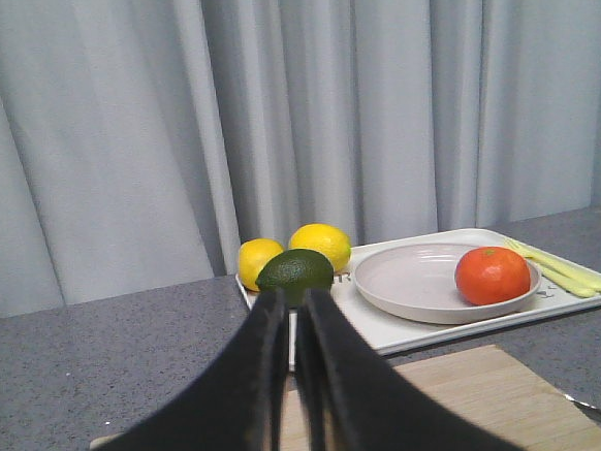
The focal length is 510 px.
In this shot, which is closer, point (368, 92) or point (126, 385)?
point (126, 385)

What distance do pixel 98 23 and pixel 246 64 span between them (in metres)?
0.182

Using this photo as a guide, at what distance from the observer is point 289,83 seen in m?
0.704

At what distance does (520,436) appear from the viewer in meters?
0.336

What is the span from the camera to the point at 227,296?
62.9 cm

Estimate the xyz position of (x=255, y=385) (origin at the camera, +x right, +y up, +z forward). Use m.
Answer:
(-0.007, -0.024, 0.077)

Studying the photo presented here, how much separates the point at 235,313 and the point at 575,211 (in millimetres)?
607

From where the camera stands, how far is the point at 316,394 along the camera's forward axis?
9.4cm

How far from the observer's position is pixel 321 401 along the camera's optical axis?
0.088m

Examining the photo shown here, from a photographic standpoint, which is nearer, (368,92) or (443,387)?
(443,387)

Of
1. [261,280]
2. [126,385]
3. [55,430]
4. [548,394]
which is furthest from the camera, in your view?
[261,280]

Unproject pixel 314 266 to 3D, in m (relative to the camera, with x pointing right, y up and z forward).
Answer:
(0.015, -0.045, 0.552)

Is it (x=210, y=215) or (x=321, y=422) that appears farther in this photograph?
(x=210, y=215)

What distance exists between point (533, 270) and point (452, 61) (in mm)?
349

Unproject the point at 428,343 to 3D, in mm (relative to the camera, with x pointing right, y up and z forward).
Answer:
(117, -107, 473)

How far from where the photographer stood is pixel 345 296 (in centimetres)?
59.4

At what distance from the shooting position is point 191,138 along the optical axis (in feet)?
2.190

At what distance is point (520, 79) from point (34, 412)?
76.8 centimetres

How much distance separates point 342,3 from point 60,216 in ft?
1.511

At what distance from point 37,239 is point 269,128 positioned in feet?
1.068

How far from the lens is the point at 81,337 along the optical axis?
22.02 inches

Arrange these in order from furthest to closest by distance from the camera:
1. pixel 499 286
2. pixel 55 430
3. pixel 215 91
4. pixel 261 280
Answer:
pixel 215 91 > pixel 261 280 > pixel 499 286 > pixel 55 430

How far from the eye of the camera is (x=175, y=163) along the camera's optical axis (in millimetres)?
655
